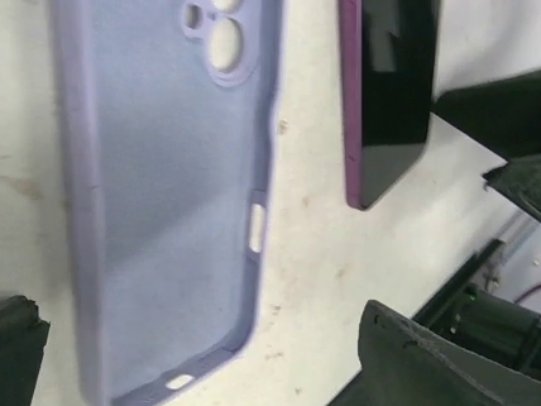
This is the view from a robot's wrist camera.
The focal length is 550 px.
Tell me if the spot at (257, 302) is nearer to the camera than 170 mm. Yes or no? No.
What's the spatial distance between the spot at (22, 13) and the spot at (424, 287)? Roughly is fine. About 352 mm.
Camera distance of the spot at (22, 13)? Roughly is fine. About 123 mm.
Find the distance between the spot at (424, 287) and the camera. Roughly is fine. About 412 mm.
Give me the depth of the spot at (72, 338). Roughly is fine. About 161 mm.
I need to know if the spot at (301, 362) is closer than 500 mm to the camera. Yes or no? Yes.
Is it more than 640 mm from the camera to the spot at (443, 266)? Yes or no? No.
